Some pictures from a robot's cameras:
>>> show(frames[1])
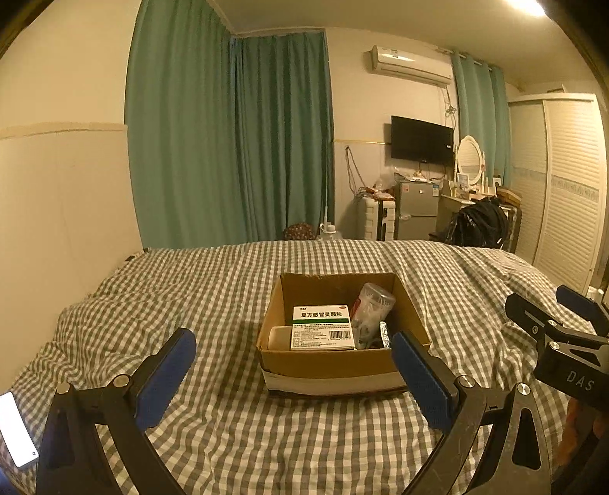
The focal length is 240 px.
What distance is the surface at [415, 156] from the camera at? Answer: 2117 mm
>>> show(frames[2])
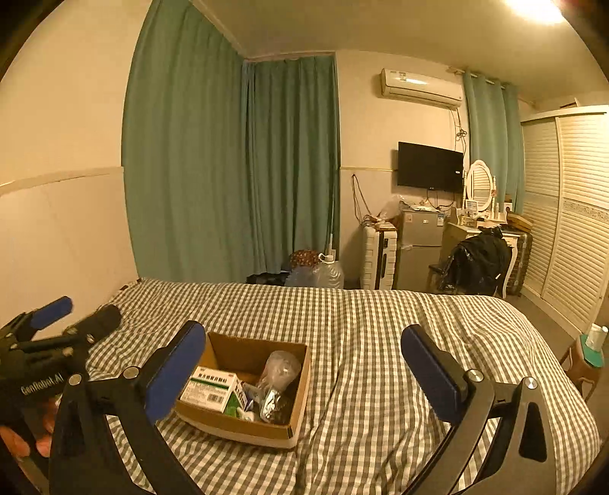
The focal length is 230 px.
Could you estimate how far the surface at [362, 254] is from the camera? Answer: 2161 mm
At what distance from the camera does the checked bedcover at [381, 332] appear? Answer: 555 mm
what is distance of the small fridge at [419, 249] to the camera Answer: 1889 mm
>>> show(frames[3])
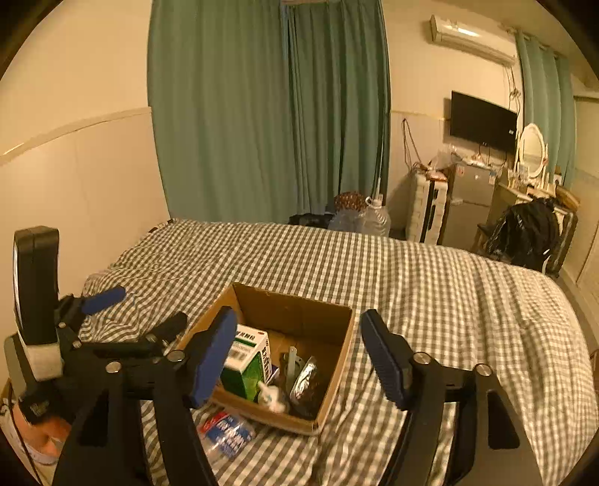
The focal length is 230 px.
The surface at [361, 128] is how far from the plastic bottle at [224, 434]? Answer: 2352 mm
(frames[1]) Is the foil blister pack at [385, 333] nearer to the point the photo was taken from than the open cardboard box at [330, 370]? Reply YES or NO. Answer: NO
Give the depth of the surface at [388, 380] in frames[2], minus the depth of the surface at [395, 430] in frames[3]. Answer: 177 mm
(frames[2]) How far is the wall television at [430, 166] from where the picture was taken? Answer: 1966 mm
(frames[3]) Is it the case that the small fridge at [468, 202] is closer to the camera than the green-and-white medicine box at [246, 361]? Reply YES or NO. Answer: NO
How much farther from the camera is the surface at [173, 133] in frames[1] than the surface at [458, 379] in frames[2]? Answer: 948 mm
